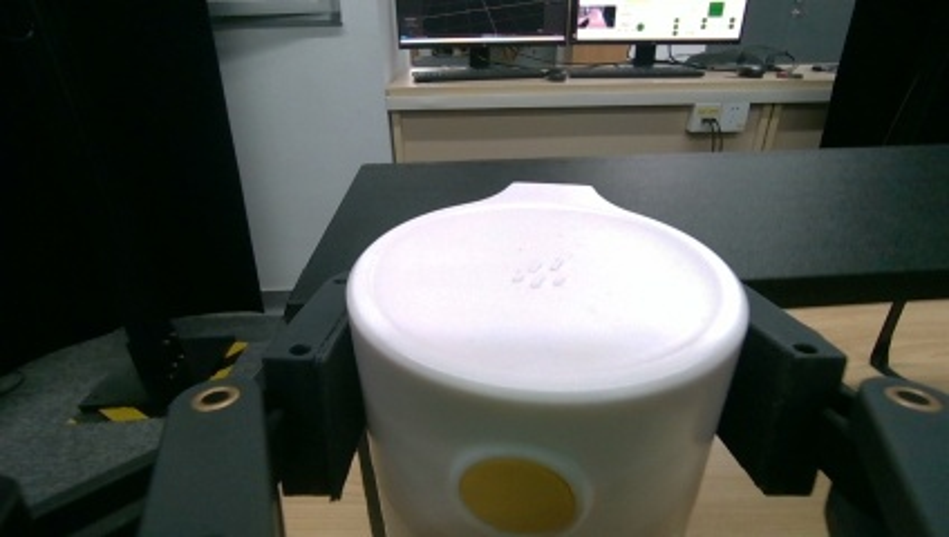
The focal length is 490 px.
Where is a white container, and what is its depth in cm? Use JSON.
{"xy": [549, 314], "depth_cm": 6.9}
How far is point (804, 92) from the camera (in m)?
1.427
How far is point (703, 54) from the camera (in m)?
1.738
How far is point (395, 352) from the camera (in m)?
0.064
